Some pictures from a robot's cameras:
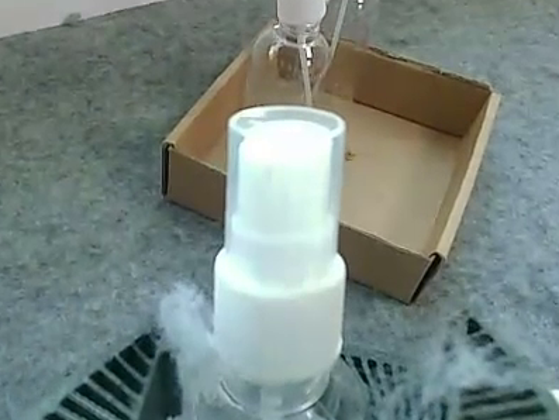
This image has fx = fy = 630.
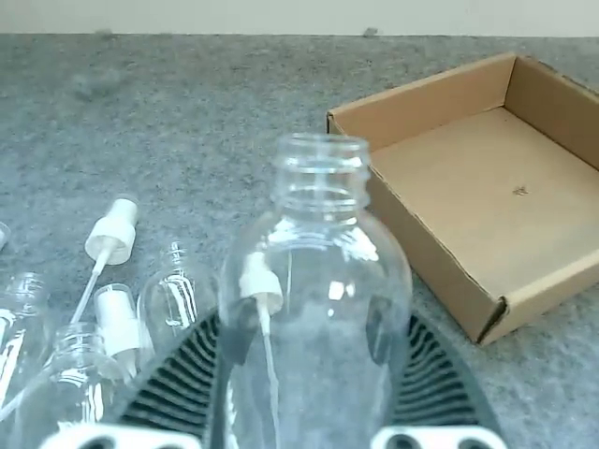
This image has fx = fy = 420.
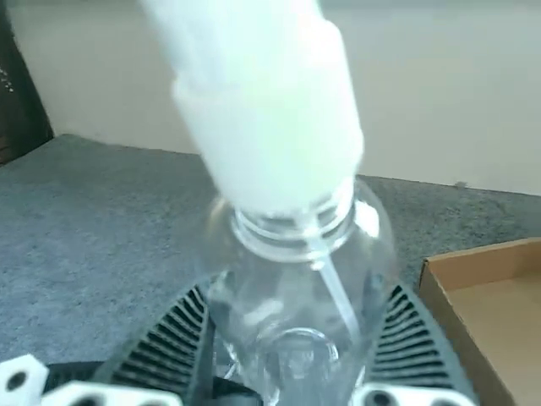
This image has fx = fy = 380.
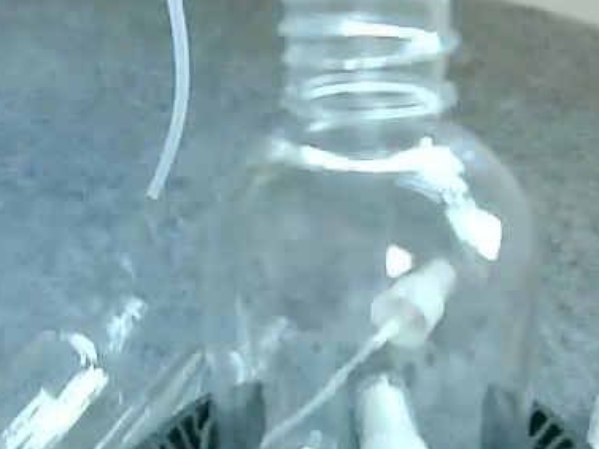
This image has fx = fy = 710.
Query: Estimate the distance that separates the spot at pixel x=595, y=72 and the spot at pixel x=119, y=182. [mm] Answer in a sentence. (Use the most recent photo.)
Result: A string stretched from the spot at pixel x=595, y=72 to the spot at pixel x=119, y=182 would measure 257 mm.
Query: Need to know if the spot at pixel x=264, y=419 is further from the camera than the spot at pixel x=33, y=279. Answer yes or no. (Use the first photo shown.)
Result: No
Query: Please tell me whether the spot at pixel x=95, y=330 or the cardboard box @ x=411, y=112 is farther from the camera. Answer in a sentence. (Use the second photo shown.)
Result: For the spot at pixel x=95, y=330 versus the cardboard box @ x=411, y=112, the deeper object is the cardboard box @ x=411, y=112.
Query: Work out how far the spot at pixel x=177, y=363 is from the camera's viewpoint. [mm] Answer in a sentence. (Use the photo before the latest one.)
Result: The distance between the camera and the spot at pixel x=177, y=363 comes out to 90 mm.
